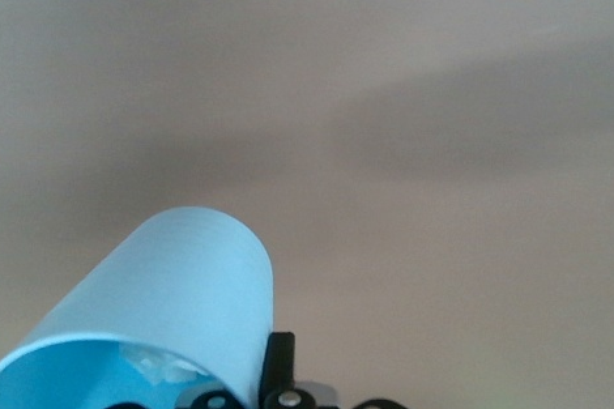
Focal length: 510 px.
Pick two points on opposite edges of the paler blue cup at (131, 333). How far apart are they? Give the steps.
Real size ≈ 7.0 cm
Edges: (21, 342), (272, 323)
Apparent size = √((272 − 21)² + (342 − 323)²) = 252 px
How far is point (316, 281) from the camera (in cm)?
35.8
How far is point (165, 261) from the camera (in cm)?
14.8
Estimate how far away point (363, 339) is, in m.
0.387
